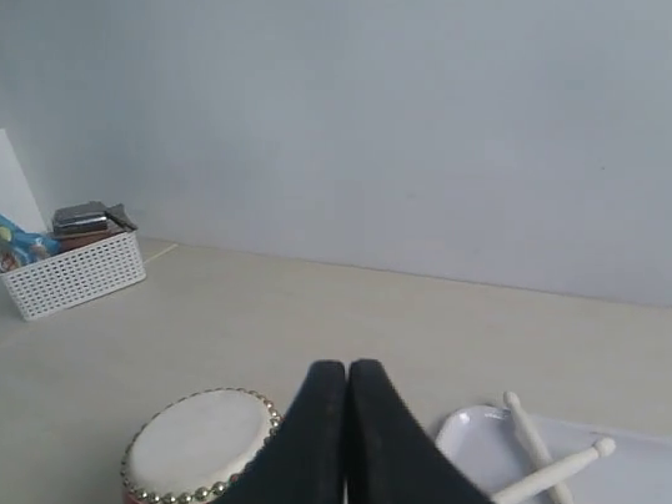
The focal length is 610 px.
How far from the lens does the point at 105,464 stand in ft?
2.100

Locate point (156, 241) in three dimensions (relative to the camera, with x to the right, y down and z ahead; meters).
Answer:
(-0.348, -0.021, 1.201)

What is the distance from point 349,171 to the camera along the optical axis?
84.4 cm

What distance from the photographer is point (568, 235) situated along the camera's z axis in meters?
0.707

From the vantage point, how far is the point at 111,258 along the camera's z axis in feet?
3.328

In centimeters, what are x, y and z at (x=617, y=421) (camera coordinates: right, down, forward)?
(24.9, 14.9, 55.0)

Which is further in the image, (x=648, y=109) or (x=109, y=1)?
(x=109, y=1)

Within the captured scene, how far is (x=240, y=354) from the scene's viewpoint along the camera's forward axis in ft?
2.544

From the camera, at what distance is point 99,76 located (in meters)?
1.050

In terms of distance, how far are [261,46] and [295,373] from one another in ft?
1.423

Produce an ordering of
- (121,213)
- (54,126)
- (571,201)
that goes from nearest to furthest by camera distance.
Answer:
(571,201) → (121,213) → (54,126)

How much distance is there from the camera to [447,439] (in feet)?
1.835

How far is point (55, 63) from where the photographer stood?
3.608ft

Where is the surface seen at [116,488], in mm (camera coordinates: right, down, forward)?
(-211, 227, 606)

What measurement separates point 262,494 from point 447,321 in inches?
27.17

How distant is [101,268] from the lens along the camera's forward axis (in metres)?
1.012

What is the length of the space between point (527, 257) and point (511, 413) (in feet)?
0.796

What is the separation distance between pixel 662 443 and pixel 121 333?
689 mm

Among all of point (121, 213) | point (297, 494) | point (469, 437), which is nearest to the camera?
point (297, 494)

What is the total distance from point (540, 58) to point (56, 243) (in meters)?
0.787

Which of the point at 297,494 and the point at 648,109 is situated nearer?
the point at 297,494

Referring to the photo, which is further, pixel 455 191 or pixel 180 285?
pixel 180 285

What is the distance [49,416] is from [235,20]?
55.1 cm
